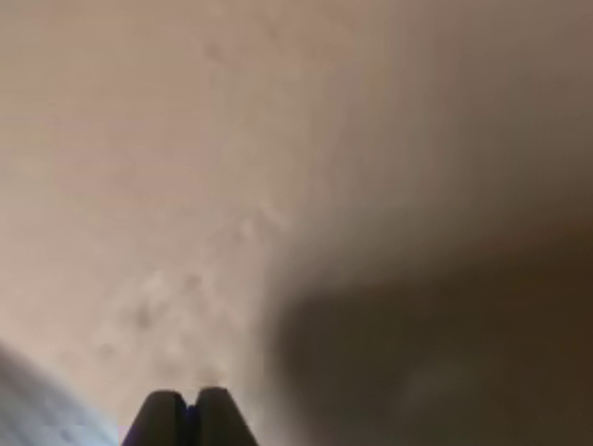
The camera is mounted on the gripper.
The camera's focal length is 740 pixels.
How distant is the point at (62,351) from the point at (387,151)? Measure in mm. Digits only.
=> 63
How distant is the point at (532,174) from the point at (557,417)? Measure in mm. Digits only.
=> 34
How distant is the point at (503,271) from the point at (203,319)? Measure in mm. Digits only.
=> 45
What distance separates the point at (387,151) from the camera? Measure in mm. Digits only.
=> 114
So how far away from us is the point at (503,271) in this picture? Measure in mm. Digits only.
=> 110
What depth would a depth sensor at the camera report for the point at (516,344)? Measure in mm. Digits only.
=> 110
